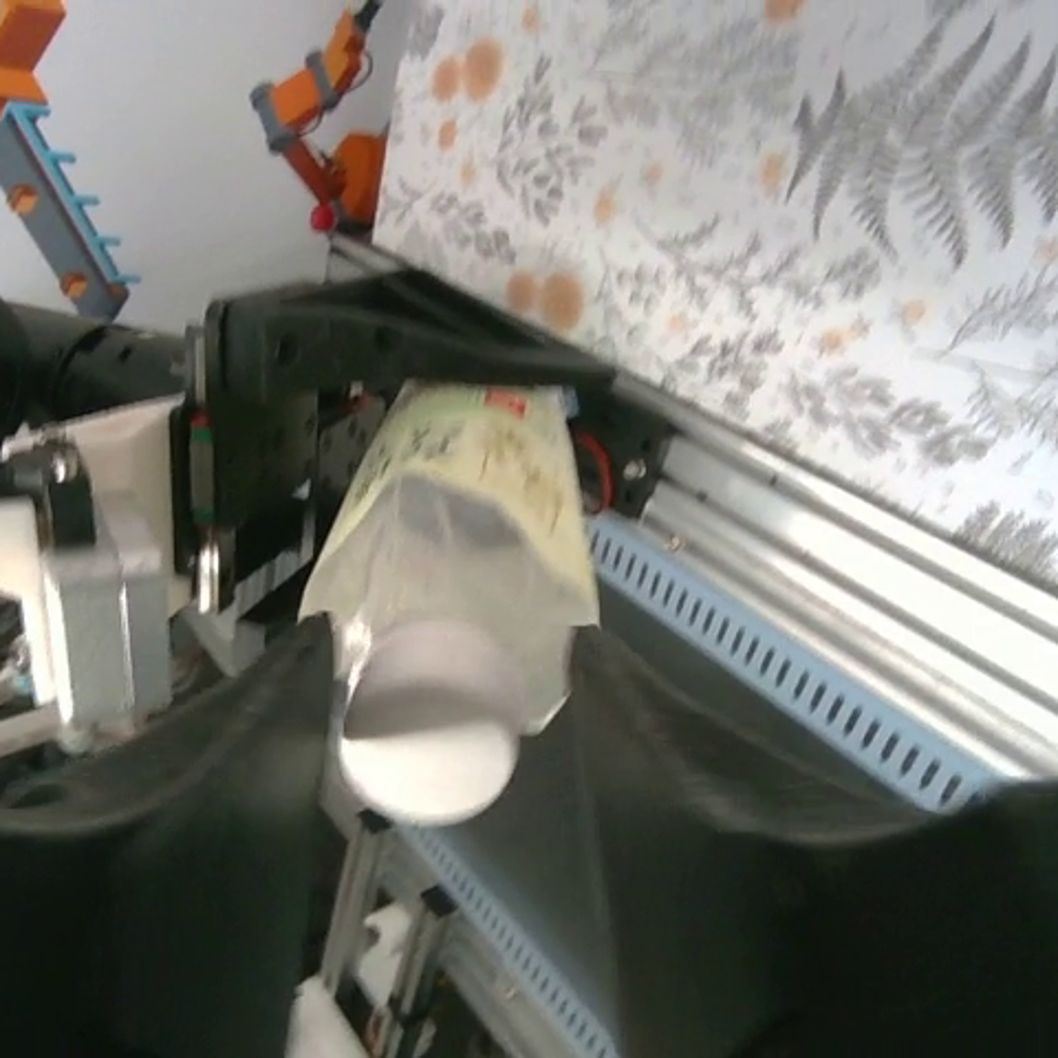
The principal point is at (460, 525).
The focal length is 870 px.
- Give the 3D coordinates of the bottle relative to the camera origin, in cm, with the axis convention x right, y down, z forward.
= (-0.1, 1.1, 16.5)
